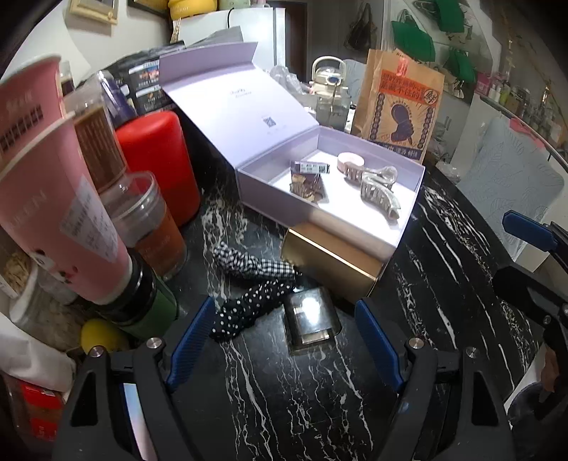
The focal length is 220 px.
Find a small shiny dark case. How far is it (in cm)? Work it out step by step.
Position in the image: (311, 321)
Edge pixels: (286, 323), (336, 312)
Size in the image = √((336 − 286)² + (323 − 312)²) = 51 px
True size ≈ 4.4 cm
Distance = focal length × true size ÷ size in the image = 220 × 4.4 ÷ 51 = 19.0 cm
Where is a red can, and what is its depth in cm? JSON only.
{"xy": [156, 163], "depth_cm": 20.9}
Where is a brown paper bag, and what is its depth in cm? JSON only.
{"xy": [398, 106], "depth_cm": 30.9}
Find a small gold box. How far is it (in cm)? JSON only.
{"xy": [330, 262], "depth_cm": 20.3}
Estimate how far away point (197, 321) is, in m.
0.089
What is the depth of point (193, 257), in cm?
25.9
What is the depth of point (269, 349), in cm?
19.1
